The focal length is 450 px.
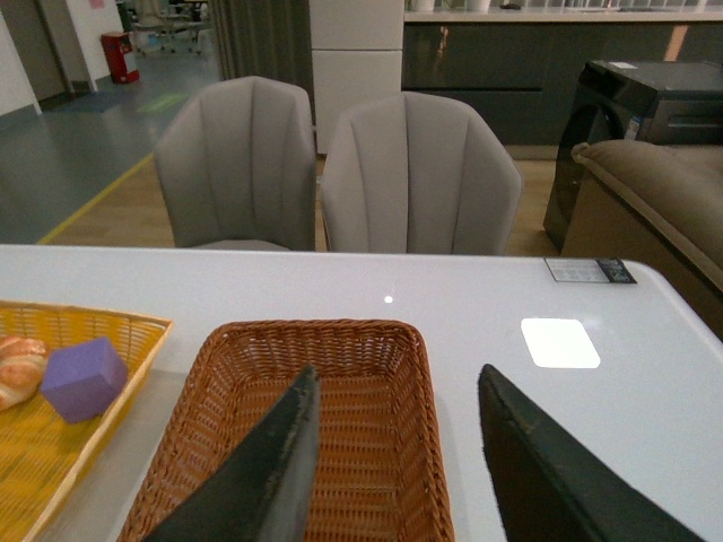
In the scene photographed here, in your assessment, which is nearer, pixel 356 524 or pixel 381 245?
pixel 356 524

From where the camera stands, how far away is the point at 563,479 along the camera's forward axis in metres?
0.07

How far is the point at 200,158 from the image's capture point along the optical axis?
1.27 meters

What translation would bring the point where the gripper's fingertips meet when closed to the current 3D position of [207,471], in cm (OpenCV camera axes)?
(-15.5, 16.3, 32.4)

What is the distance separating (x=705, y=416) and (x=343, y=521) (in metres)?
0.44

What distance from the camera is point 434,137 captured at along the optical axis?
103.7cm

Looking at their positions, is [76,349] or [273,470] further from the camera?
[76,349]

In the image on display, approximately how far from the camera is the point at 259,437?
0.241 feet

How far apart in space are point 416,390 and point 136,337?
0.35 m

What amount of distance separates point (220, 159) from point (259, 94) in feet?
0.72

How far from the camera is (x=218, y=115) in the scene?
1.22 meters

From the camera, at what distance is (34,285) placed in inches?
28.58

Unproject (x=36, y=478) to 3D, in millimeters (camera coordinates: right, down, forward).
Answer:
(-318, 197, 436)

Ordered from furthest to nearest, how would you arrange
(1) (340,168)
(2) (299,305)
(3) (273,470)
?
(1) (340,168)
(2) (299,305)
(3) (273,470)

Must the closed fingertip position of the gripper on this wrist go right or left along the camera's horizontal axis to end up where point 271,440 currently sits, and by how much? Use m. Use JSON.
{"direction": "left", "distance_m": 0.023}

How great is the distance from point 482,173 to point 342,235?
35.3 cm

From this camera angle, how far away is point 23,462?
0.45 metres

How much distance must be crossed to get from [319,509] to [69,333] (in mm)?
395

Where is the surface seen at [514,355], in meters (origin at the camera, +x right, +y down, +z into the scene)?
(0.202, 0.104, 0.595)

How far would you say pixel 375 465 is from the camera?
43.8 cm

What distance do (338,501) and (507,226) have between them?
81.4cm

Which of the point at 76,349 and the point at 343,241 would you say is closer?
the point at 76,349

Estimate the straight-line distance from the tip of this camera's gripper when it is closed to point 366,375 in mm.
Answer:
446

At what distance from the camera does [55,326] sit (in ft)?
1.85

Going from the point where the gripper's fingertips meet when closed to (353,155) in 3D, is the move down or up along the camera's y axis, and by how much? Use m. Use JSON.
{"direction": "up", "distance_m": 0.303}

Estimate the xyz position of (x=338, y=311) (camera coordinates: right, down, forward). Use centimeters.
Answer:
(-3.5, 5.1, 67.2)

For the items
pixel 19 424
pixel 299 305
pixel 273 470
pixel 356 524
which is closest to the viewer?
pixel 273 470
